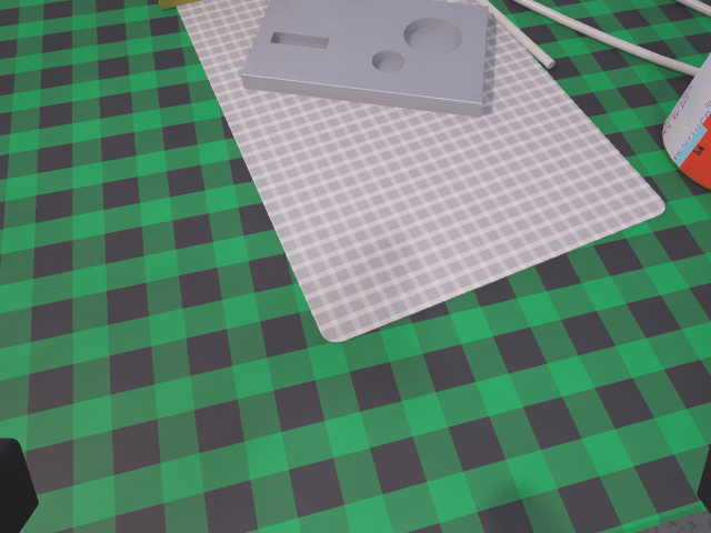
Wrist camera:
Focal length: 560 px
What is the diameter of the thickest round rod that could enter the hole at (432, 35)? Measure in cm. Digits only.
3.8
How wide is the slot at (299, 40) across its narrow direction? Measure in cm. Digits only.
1.1
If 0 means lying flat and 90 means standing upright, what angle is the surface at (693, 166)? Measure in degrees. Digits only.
90
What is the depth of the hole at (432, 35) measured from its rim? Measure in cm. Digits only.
0.6
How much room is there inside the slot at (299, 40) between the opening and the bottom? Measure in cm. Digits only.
0.5
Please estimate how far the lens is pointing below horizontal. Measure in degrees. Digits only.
59
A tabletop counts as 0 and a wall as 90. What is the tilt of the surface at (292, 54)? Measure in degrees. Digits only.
0
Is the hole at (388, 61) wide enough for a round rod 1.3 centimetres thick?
Yes
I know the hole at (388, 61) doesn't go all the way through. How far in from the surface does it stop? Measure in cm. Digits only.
0.6
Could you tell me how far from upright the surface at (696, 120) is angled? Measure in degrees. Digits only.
0
